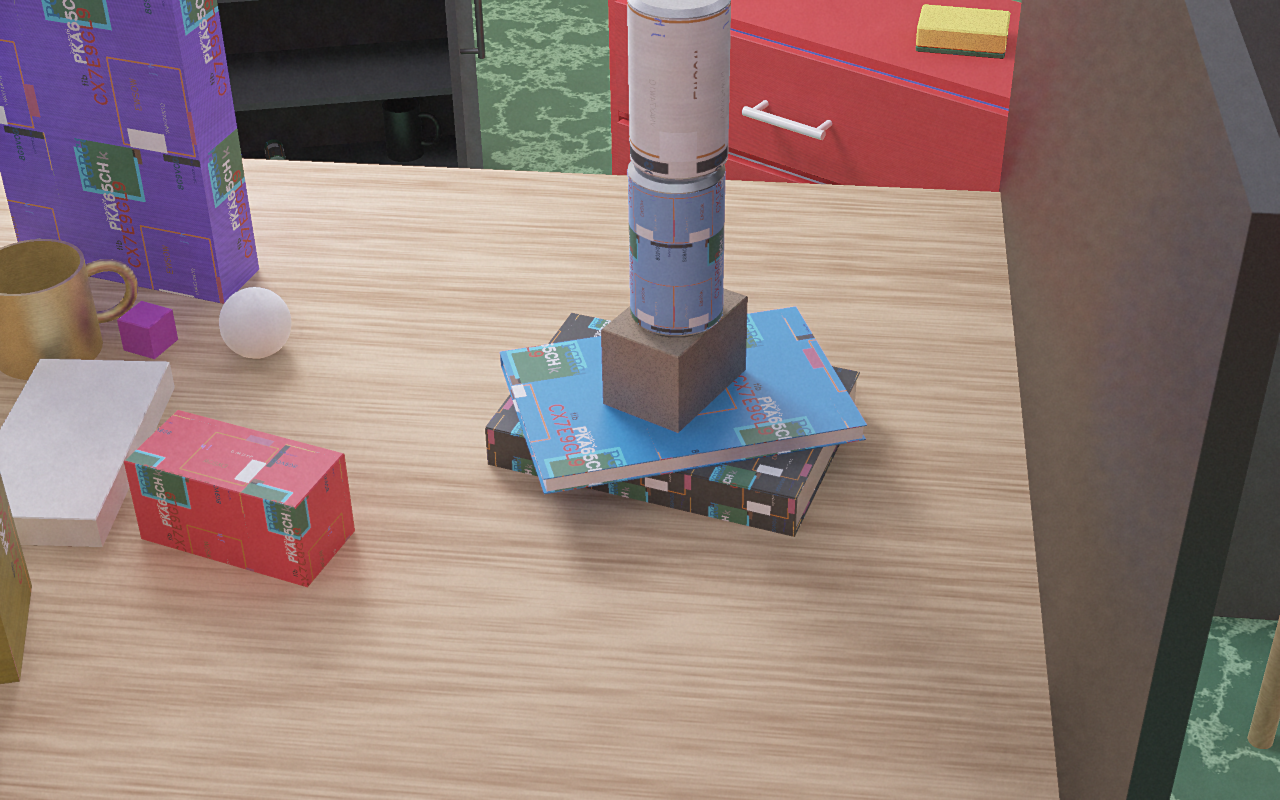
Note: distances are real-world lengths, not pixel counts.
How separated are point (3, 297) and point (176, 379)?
143mm

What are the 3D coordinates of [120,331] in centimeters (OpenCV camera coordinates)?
(-41.7, -5.5, 145.7)

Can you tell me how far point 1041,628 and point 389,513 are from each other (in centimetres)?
46.0

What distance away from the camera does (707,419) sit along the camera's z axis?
1305 mm

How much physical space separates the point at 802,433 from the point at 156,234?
582mm

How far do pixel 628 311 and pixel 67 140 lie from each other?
0.514m

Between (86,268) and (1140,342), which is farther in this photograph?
(86,268)

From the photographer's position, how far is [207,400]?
141.3cm

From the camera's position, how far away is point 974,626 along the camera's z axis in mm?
1197

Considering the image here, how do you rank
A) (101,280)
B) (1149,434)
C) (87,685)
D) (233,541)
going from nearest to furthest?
(1149,434), (87,685), (233,541), (101,280)

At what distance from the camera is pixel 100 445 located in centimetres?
132.5

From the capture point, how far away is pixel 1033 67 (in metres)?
1.441

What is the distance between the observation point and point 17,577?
1.195 meters

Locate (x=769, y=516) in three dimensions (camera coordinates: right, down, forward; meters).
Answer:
(0.091, 0.081, 1.270)

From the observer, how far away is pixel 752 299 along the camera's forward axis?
4.987 feet

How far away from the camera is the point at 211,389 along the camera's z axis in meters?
1.425

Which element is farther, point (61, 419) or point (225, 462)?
point (61, 419)
